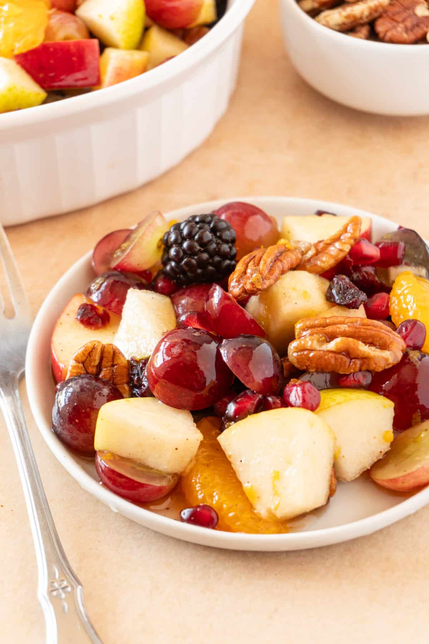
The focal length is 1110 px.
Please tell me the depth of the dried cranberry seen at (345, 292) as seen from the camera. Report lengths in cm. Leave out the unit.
31.5

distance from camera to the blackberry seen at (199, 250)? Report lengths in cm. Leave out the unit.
32.7

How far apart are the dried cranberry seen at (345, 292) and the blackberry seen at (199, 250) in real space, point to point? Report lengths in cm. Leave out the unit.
4.5

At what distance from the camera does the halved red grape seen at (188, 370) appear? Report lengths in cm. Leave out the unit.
29.3

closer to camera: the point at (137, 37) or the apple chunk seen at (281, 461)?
apple chunk seen at (281, 461)

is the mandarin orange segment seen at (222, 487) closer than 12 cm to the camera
No

